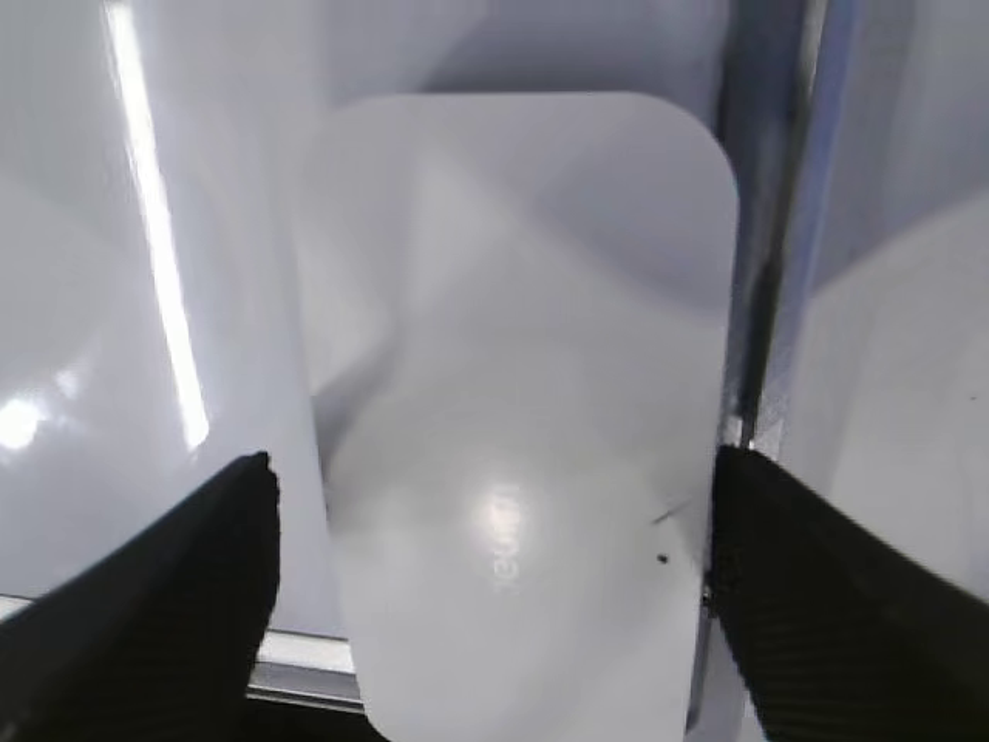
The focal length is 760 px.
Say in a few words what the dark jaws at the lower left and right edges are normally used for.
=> Gripping and holding objects
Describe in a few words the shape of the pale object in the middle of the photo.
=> Rectangle with rounded corners
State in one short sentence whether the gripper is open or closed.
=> The gripper is open, with its two dark fingers apart.
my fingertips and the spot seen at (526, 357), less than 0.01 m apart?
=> no
